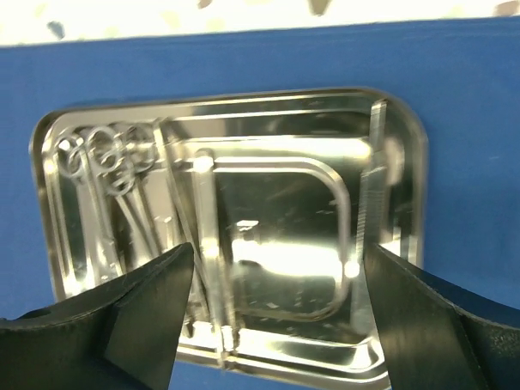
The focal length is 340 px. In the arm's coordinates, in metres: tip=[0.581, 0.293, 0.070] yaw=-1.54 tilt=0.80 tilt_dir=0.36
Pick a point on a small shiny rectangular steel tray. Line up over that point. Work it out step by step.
Small shiny rectangular steel tray: pixel (277, 184)
Spot straight below the gripper: (302, 234)
Gap right in the image ≈ -0.014 m
Gap up in the image ≈ 0.027 m
Image right, in the arm's axes = (cos(yaw), sin(yaw)) = (cos(-1.54), sin(-1.54)) = (0.031, -1.000)
Image up, in the arm's axes = (-sin(yaw), cos(yaw)) = (1.000, 0.031)
Move = gap right × image right + gap up × image up = -0.014 × (0.031, -1.000) + 0.027 × (1.000, 0.031) = (0.027, 0.015) m
Goal = tip + move = (0.581, 0.293) + (0.027, 0.015) = (0.608, 0.308) m
Length of the move = √(0.027² + 0.015²) = 0.031 m
Already lined up (within 0.02 m)? 0.031 ≥ 0.02, so no
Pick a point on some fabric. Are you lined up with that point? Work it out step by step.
Fabric: pixel (472, 76)
Spot straight below the gripper: (302, 234)
Gap right in the image ≈ 0.079 m
Gap up in the image ≈ 0.078 m
Image right, in the arm's axes = (cos(yaw), sin(yaw)) = (cos(-1.54), sin(-1.54)) = (0.031, -1.000)
Image up, in the arm's axes = (-sin(yaw), cos(yaw)) = (1.000, 0.031)
Move = gap right × image right + gap up × image up = 0.079 × (0.031, -1.000) + 0.078 × (1.000, 0.031) = (0.080, -0.077) m
Goal = tip + move = (0.581, 0.293) + (0.080, -0.077) = (0.661, 0.216) m
Length of the move = √(0.080² + (-0.077)²) = 0.111 m
Lined up (within 0.02 m)? 0.111 ≥ 0.02, so no
